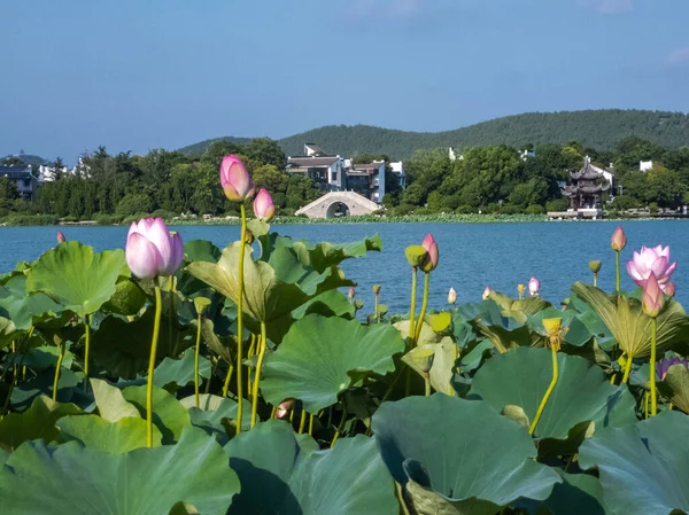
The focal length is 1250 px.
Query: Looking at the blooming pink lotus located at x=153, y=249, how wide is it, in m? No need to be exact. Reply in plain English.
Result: The blooming pink lotus located at x=153, y=249 measures 0.13 m across.
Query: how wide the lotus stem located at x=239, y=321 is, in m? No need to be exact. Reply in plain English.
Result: The true width of the lotus stem located at x=239, y=321 is 0.01 m.
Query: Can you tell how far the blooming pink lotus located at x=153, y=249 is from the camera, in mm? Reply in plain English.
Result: Along the camera's viewing axis, the blooming pink lotus located at x=153, y=249 is 2613 mm out.
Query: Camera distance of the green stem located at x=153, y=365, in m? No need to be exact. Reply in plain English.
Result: The green stem located at x=153, y=365 has a depth from the camera of 2.48 m.
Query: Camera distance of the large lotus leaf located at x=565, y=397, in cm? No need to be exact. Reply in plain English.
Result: The depth of the large lotus leaf located at x=565, y=397 is 286 cm.
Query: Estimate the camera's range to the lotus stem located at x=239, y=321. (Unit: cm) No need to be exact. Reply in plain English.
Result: The distance between the lens and the lotus stem located at x=239, y=321 is 286 cm.
